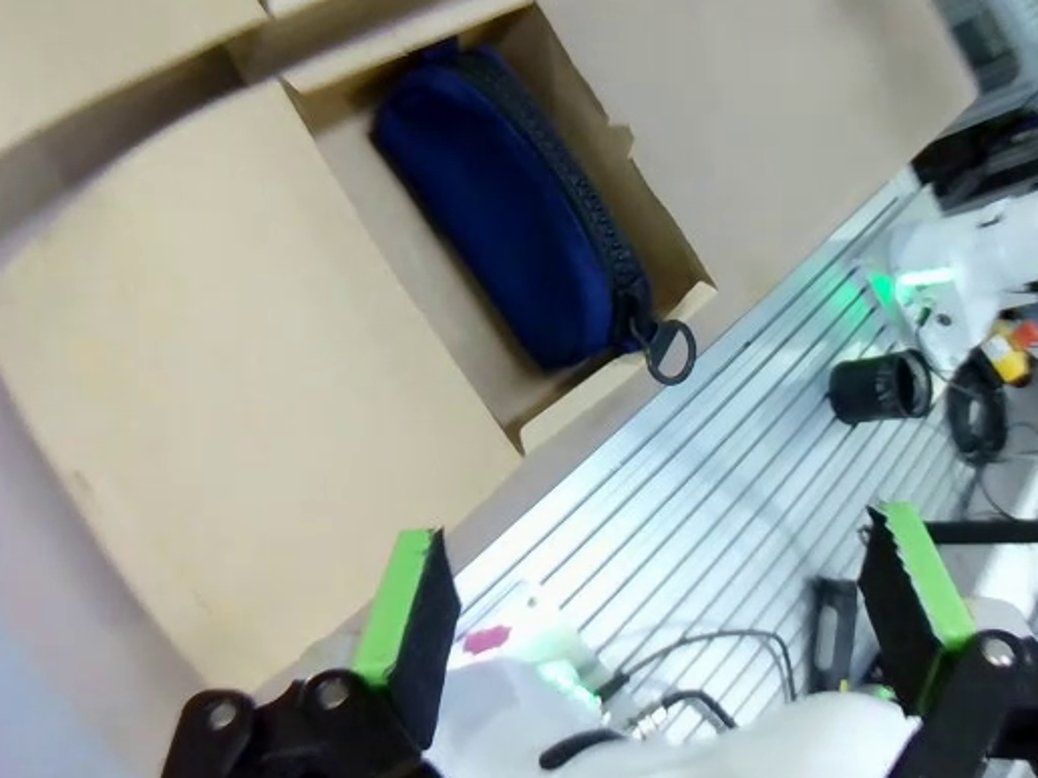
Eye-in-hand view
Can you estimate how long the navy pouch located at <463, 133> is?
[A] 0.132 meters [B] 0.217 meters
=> B
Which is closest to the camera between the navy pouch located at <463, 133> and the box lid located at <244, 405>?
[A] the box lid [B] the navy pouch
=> A
